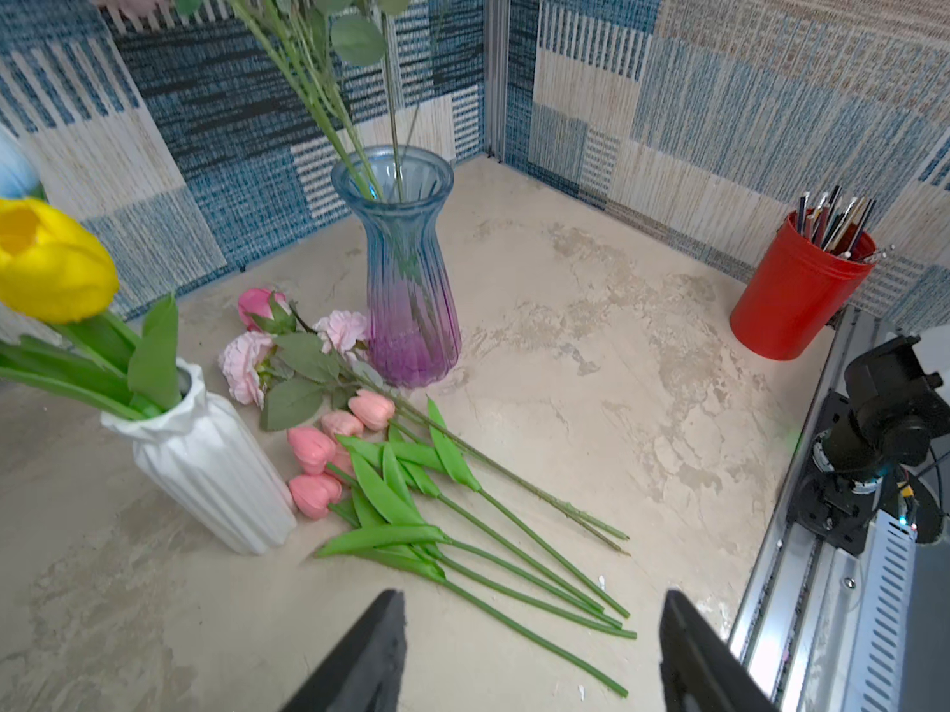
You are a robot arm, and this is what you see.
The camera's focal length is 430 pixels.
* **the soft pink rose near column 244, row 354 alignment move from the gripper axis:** Left: 11.4 inches / down: 3.6 inches
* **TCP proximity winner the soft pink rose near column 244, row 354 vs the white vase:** The white vase
